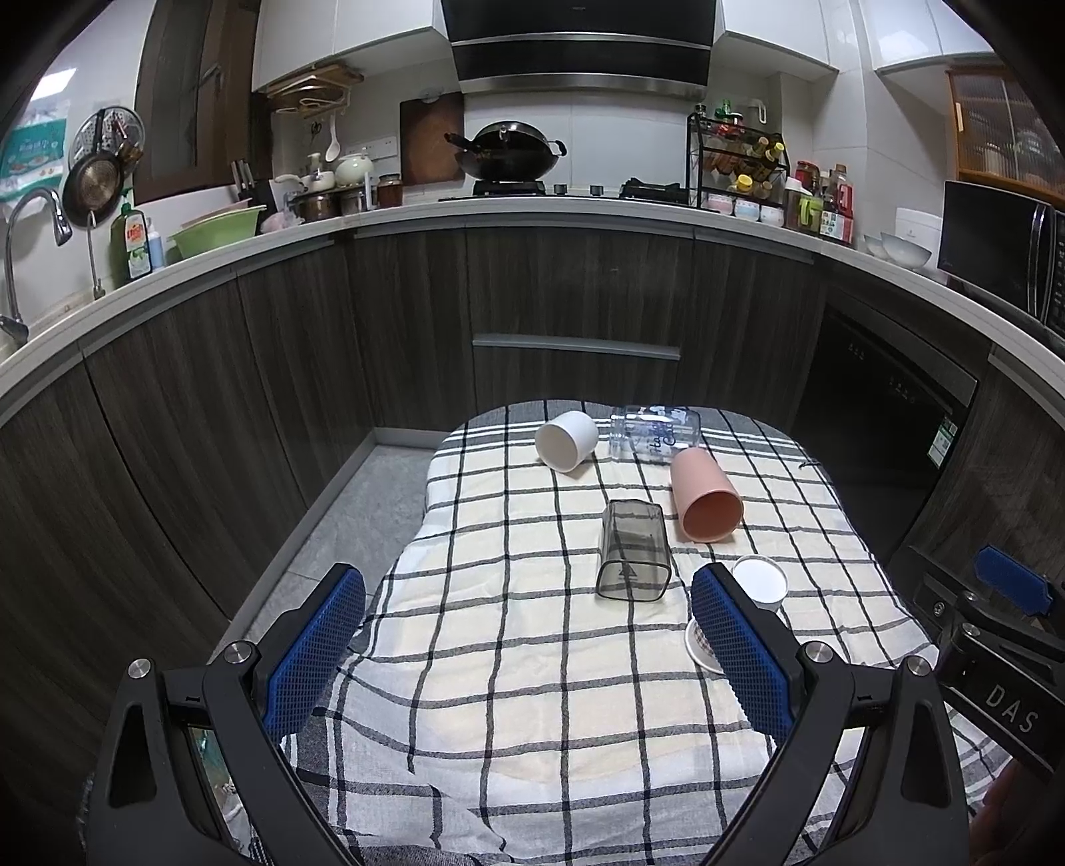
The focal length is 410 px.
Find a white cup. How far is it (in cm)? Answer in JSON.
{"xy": [566, 440], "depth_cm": 51.2}
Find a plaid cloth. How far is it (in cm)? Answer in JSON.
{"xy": [533, 667], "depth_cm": 31.5}
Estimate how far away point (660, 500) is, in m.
0.49
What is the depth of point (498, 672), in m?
0.31
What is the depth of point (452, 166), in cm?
132.4
